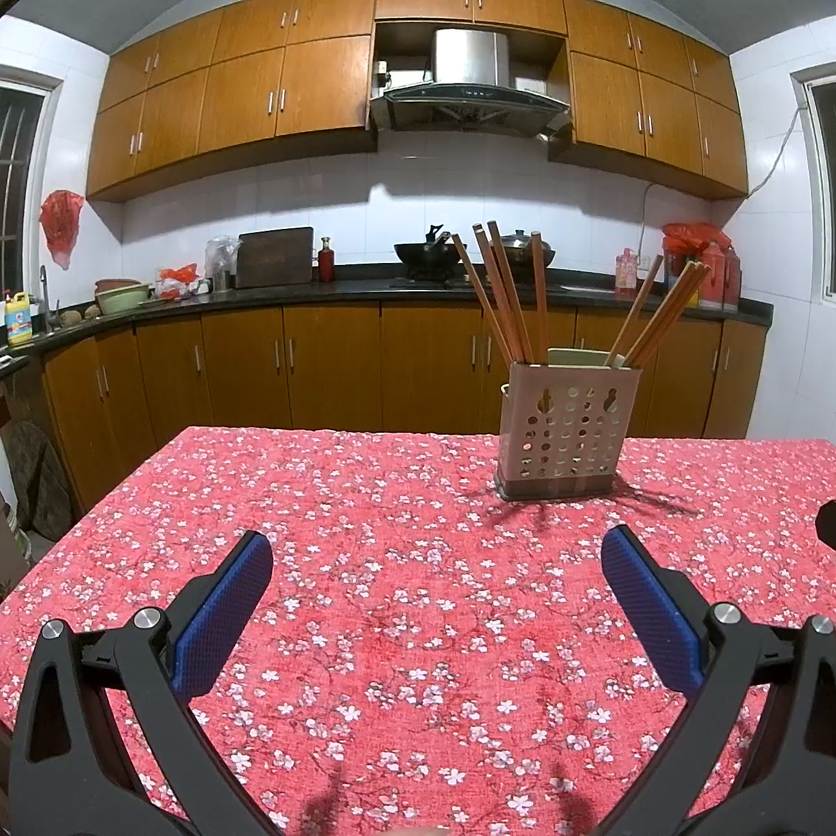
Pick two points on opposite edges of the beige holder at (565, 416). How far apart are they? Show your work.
Physical span ≈ 15.9 cm
Edge pixels: (563, 498), (573, 349)
Apparent span = √((573 - 563)² + (498 - 349)²) = 149 px
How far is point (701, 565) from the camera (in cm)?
28.4
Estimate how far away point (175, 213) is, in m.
1.696
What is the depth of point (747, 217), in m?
1.509
